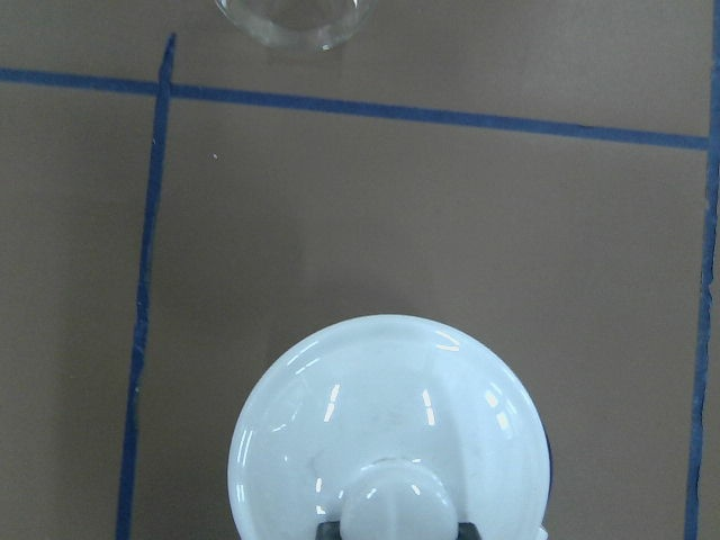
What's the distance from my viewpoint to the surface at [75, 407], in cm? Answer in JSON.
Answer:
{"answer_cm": 36.3}
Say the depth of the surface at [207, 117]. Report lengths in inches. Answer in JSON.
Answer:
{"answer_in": 14.6}
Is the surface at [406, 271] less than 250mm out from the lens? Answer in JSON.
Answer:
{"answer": false}
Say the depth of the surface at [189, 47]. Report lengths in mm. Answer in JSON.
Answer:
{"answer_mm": 373}
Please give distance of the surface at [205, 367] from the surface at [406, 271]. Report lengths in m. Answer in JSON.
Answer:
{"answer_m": 0.157}
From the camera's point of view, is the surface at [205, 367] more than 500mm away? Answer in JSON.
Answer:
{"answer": false}
